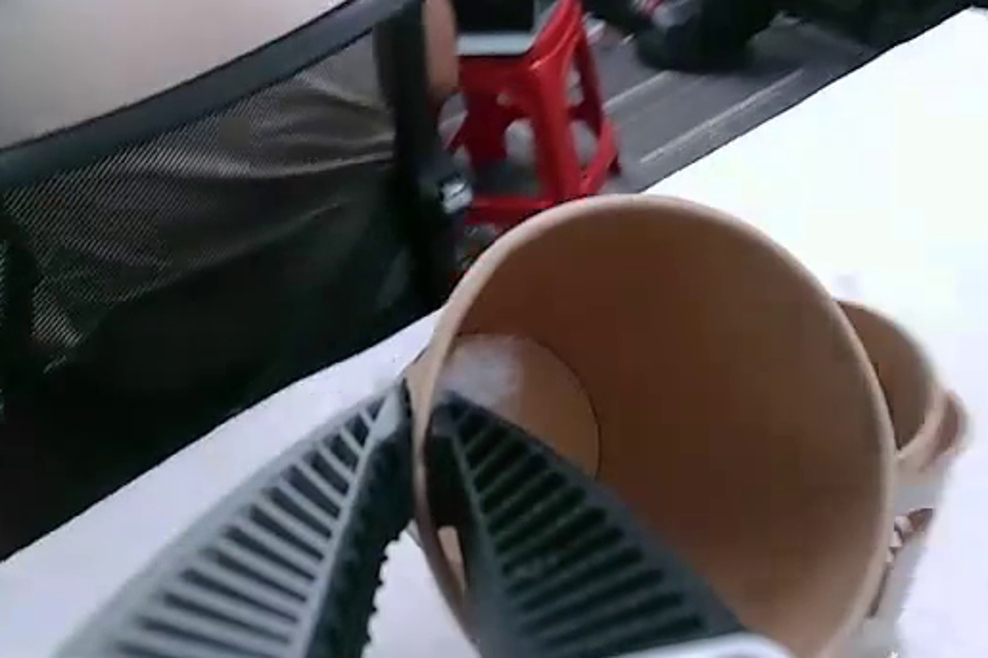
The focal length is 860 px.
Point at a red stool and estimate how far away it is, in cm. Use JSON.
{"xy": [505, 91], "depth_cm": 147.4}
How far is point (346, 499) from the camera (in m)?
0.103
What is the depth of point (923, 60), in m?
0.674
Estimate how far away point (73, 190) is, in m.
0.679
